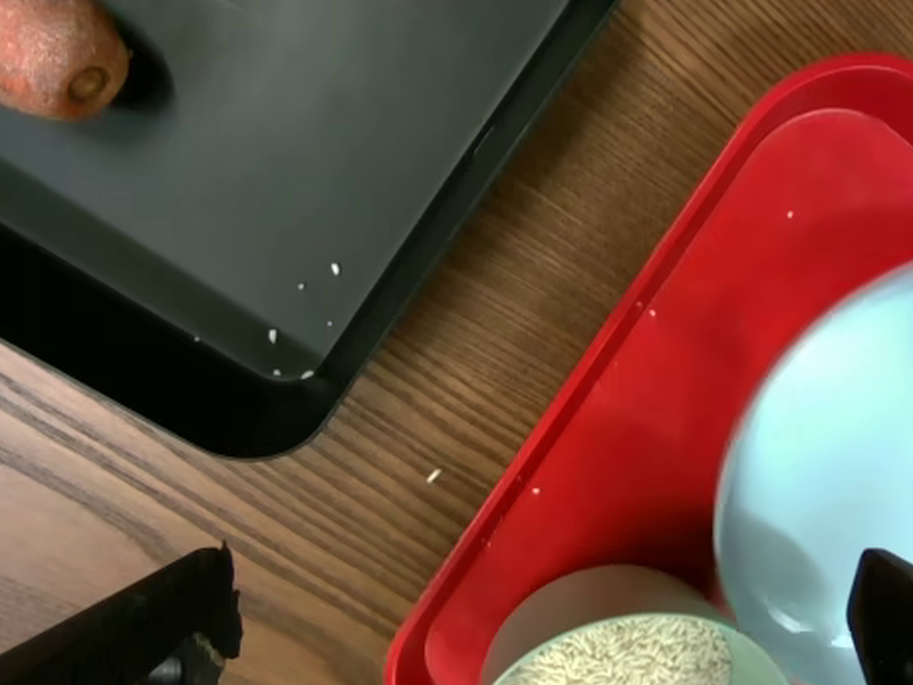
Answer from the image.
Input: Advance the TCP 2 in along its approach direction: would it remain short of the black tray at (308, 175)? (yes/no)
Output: Yes
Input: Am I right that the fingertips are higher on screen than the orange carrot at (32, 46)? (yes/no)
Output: No
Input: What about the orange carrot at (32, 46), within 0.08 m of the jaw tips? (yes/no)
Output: No
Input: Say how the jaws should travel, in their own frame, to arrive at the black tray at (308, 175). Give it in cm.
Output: Left: 7.2 cm, up: 3.5 cm and forward: 13.0 cm
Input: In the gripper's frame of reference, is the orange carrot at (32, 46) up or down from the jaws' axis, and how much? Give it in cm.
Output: Up: 7.1 cm
